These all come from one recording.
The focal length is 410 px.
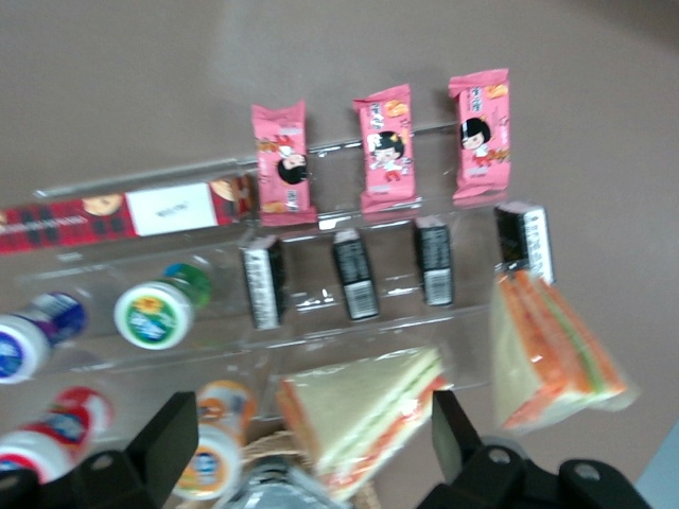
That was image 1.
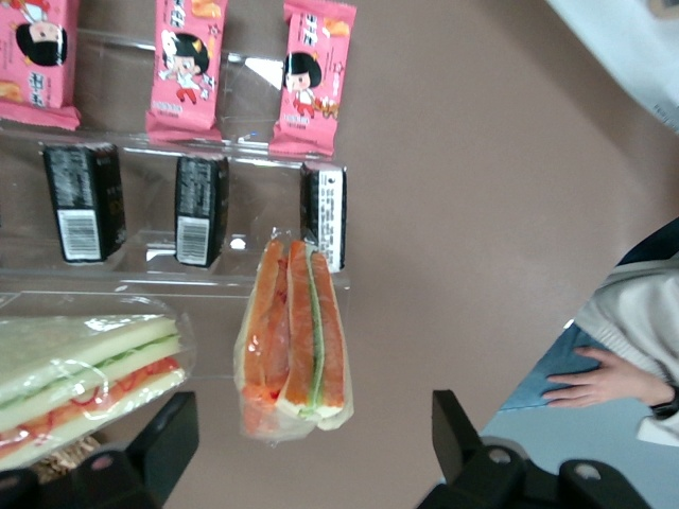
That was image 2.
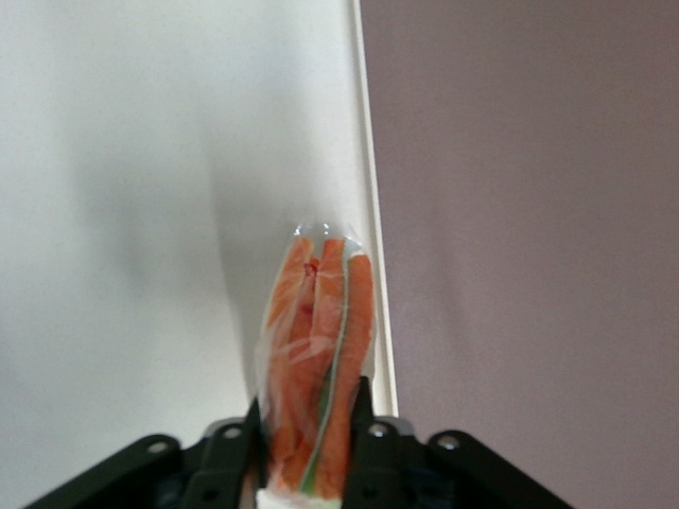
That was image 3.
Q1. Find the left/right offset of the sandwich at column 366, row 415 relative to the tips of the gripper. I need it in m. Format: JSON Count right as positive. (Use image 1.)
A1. {"right_m": 0.025}

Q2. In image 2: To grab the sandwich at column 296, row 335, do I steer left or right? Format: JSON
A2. {"value": "left"}

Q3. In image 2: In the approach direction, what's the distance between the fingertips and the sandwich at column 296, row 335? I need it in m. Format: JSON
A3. {"value_m": 0.058}

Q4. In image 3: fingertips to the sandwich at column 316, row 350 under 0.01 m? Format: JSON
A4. {"value": false}

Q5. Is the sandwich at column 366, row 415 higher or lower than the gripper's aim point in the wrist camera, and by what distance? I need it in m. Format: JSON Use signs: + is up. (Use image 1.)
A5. {"up_m": -0.082}

